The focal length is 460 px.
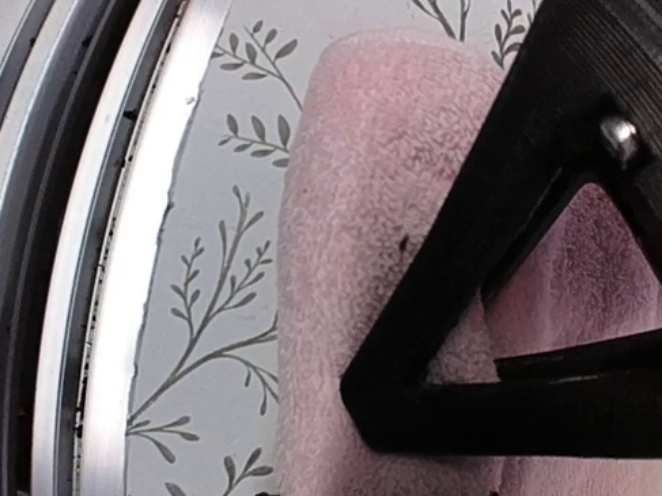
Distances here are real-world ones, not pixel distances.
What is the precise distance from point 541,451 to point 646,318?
0.293ft

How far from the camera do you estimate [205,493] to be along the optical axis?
109 millimetres

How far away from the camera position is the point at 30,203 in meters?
0.12

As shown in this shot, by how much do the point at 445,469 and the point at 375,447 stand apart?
0.048ft

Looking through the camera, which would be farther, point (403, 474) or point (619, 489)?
point (619, 489)

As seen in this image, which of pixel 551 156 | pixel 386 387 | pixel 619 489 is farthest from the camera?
pixel 619 489

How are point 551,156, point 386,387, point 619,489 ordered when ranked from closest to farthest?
point 551,156, point 386,387, point 619,489

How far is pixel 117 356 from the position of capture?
10.9 centimetres

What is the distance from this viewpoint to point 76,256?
4.72 inches

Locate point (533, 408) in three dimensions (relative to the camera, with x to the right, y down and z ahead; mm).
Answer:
(28, 22, 58)

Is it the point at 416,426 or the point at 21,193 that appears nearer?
the point at 416,426

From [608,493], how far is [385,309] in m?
0.10

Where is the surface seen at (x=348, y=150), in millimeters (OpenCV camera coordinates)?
(3, -17, 79)

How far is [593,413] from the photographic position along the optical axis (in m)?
0.05

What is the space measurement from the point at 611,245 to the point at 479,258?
0.08 metres

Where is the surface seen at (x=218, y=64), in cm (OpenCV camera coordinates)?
(-3.2, -5.1, 12.1)

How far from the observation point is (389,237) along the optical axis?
0.08 m

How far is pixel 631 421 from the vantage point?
0.155 feet

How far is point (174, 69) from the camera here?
120mm

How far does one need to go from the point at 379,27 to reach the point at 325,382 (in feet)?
0.34

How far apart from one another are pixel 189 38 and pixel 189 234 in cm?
5.8

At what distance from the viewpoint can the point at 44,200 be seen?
4.68 inches

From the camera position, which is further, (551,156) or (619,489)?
(619,489)
